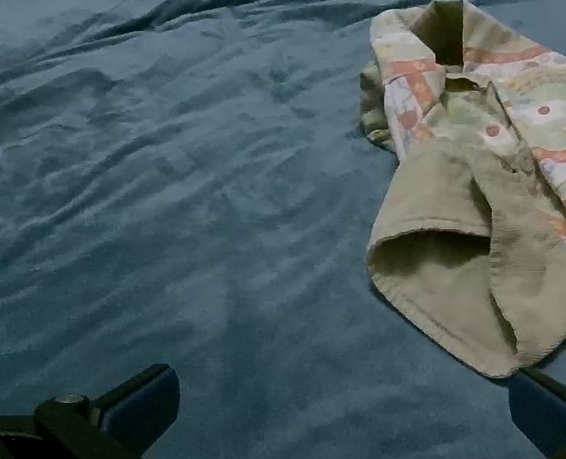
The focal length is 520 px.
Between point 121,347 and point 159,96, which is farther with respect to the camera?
point 159,96

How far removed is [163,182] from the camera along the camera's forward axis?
363 mm

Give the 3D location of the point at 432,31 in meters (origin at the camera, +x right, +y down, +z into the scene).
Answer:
(0.115, -0.159, 0.376)

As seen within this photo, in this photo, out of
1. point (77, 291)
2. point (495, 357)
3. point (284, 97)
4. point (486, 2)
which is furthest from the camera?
point (486, 2)

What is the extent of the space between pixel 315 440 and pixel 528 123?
0.787 ft

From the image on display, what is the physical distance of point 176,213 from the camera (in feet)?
1.107

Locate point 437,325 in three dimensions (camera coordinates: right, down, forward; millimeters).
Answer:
(74, 46, 237)

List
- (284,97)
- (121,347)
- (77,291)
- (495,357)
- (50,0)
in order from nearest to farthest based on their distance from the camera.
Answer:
(495,357), (121,347), (77,291), (284,97), (50,0)

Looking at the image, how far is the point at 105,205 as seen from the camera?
35.9 centimetres

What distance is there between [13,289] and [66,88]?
0.801 feet

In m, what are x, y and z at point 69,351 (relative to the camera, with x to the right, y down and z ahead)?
(-0.123, 0.068, 0.270)

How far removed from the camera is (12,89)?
49.3 cm

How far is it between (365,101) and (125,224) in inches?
7.35

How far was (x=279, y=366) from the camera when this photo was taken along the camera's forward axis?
242mm

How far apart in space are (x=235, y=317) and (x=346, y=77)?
260 mm

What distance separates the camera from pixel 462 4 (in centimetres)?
35.7

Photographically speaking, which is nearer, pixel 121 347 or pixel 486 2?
pixel 121 347

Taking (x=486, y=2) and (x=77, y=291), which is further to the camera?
(x=486, y=2)

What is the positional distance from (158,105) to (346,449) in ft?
1.121

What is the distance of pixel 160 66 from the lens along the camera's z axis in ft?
1.611

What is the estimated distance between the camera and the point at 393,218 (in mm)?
250

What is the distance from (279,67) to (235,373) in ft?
1.052

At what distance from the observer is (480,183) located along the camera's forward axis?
25.5 centimetres
